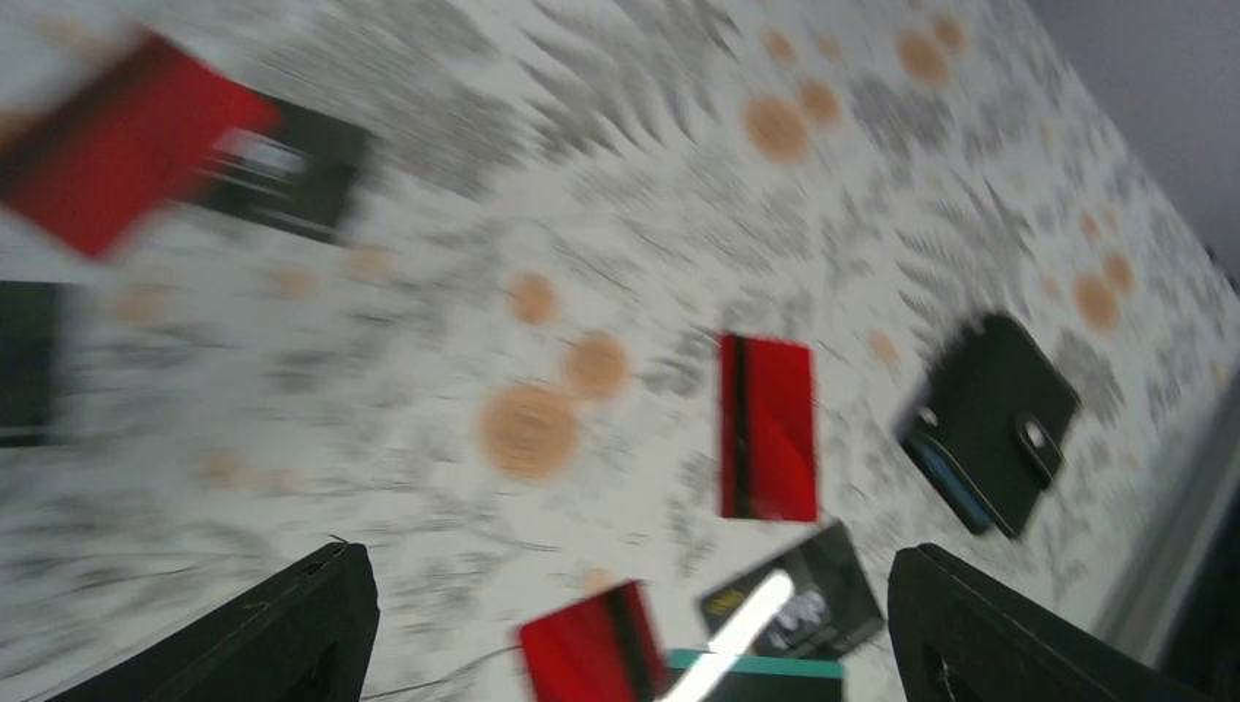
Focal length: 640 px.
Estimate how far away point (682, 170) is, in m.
0.313
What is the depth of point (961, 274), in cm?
36.8
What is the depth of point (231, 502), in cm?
20.8
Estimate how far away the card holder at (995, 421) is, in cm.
32.0
